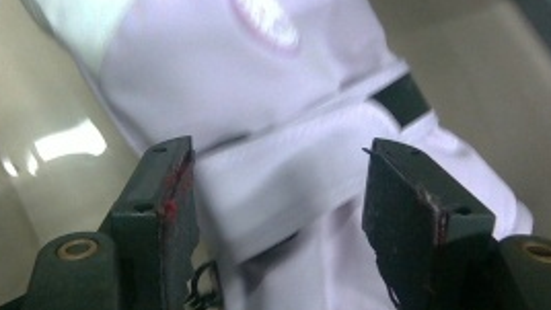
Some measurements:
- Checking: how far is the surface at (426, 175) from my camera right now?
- The surface at (426, 175) sits about 83 mm away.
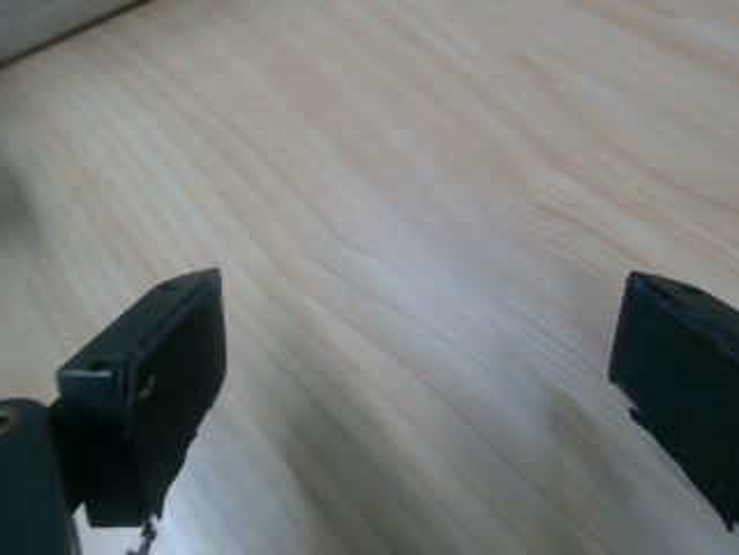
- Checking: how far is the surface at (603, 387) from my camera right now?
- The surface at (603, 387) sits about 117 mm away.
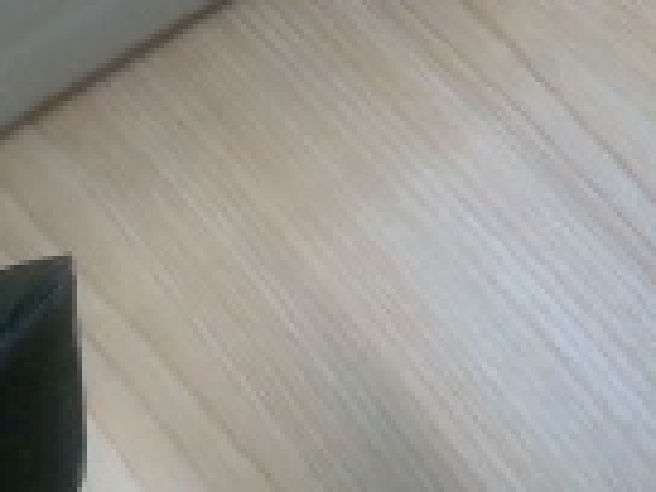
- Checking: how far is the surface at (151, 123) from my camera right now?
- The surface at (151, 123) sits about 219 mm away.
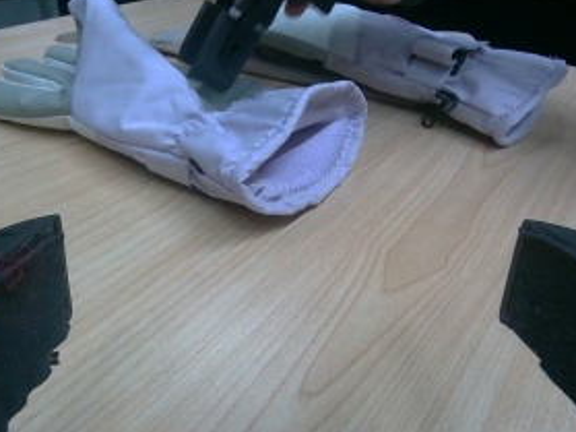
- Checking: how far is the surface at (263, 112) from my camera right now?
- The surface at (263, 112) sits about 209 mm away.
